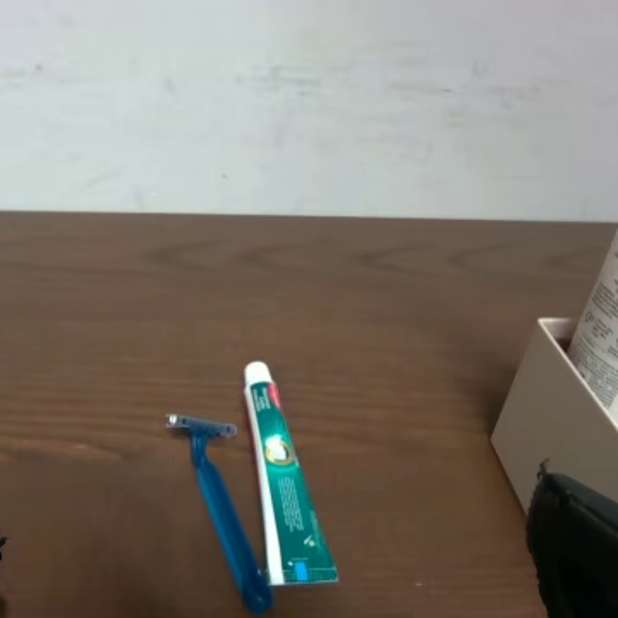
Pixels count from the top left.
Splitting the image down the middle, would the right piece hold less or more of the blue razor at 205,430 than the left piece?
less

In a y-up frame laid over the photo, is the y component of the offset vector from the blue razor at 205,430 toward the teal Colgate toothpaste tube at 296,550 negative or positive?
negative

